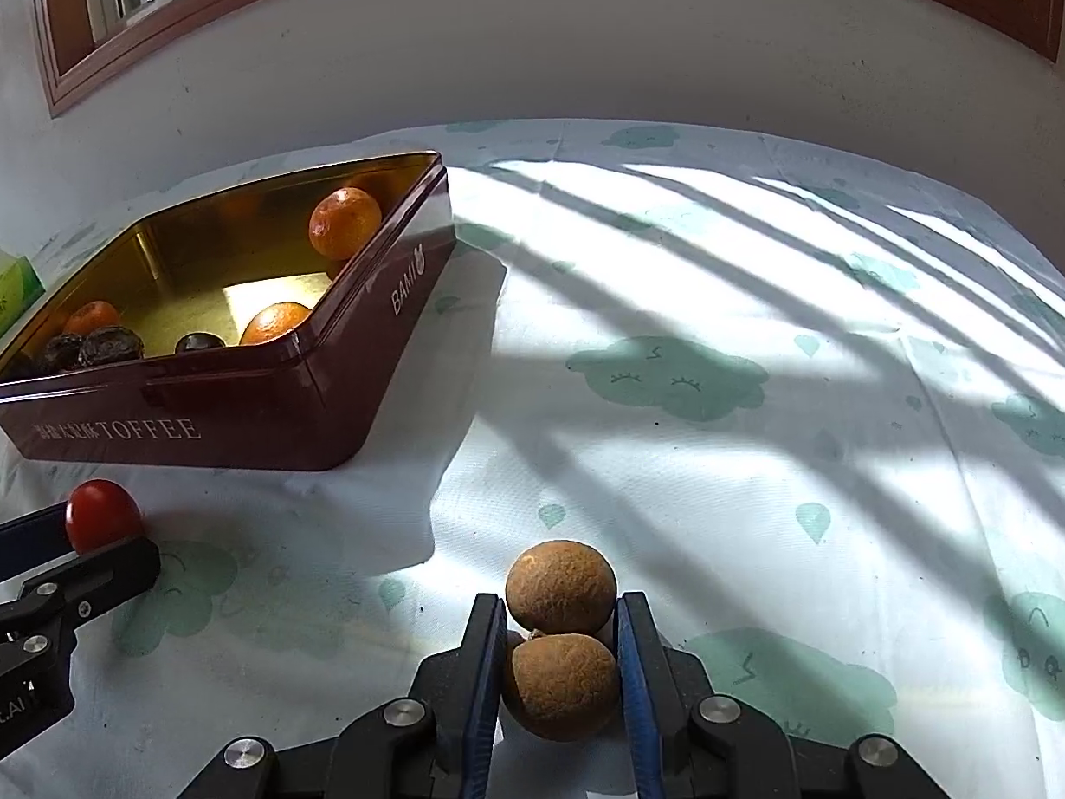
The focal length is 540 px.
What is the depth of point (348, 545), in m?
0.14
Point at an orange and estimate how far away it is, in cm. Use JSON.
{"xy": [346, 217], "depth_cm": 23.6}
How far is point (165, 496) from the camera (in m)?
0.16
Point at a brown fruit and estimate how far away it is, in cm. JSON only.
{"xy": [558, 588], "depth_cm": 11.4}
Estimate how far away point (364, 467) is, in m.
0.16
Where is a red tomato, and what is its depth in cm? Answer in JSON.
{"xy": [101, 514], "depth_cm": 12.6}
